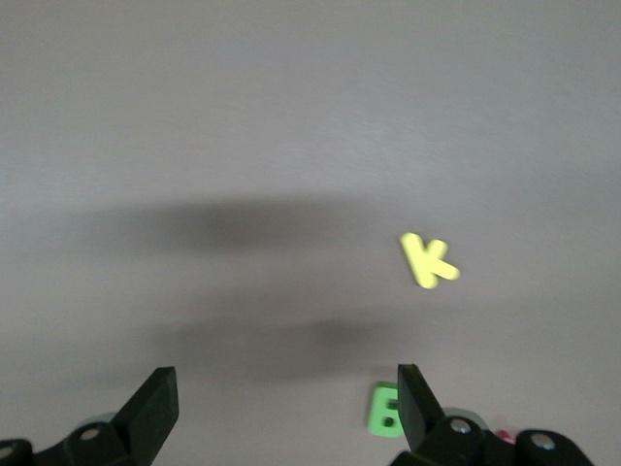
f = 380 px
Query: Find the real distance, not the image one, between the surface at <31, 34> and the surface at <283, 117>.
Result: approximately 0.146 m
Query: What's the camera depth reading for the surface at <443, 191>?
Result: approximately 0.215 m
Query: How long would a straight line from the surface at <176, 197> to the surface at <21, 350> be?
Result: approximately 0.135 m
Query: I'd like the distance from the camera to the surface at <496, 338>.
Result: approximately 0.225 m
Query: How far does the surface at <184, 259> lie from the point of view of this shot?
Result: approximately 0.220 m
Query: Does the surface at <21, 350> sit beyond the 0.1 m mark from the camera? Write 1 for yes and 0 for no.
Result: 1
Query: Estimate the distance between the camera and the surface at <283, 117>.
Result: approximately 0.211 m
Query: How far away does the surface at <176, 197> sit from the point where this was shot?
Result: approximately 0.216 m
